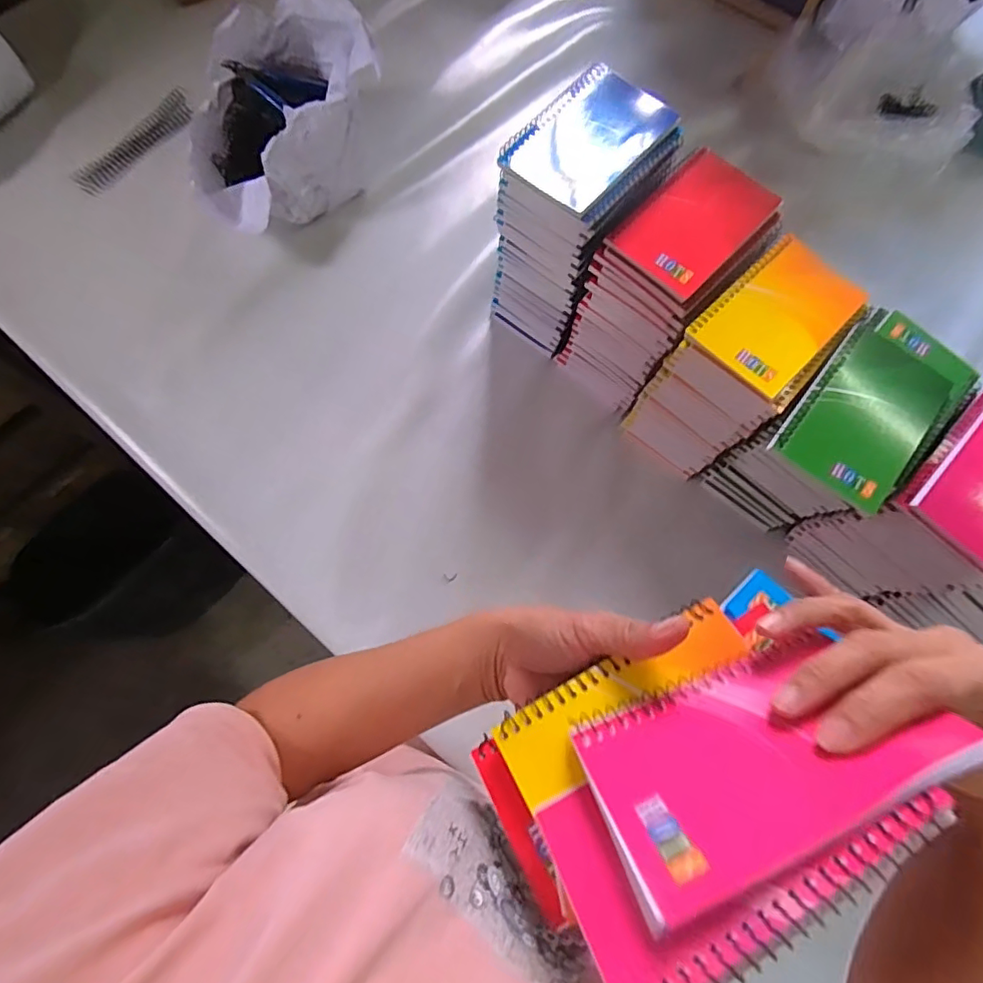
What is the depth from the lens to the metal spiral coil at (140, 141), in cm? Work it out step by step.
Edge pixels: (81, 190), (187, 100)
Physical span across the line of sight ≈ 16.3 cm
Span in the image = √((187 − 81)² + (190 − 100)²) = 139 px
Focal length ≈ 540 px
Distance from the camera = focal length × physical span ÷ span in the image = 540 × 16.3 ÷ 139 = 63.3 cm
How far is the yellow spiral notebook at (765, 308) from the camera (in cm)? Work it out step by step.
Edge pixels: (828, 265), (728, 371)
Physical span across the line of sight ≈ 11.2 cm
Span in the image = √((828 − 728)² + (371 − 265)²) = 146 px
Distance from the camera = focal length × physical span ÷ span in the image = 540 × 11.2 ÷ 146 = 41.4 cm
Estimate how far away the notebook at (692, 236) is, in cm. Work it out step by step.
Edge pixels: (644, 276), (746, 175)
Physical span across the line of sight ≈ 11.4 cm
Span in the image = √((746 − 644)² + (276 − 175)²) = 144 px
Distance from the camera = focal length × physical span ÷ span in the image = 540 × 11.4 ÷ 144 = 42.8 cm
